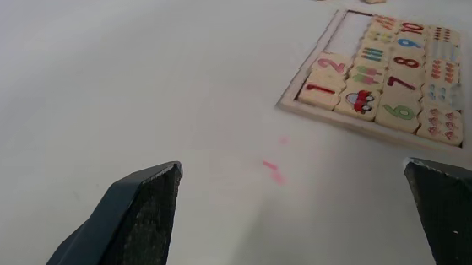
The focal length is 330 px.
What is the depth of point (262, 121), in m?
0.23
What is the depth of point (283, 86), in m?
0.26
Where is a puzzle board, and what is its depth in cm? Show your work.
Location: (387, 78)
Opposite edges: (304, 62), (470, 94)
Size in the image = √((470 − 304)² + (94 − 62)²) = 169 px
True size ≈ 13.6 cm
Depth = focal length × true size / size in the image = 330 × 13.6 / 169 = 26.6 cm
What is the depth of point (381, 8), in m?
0.39
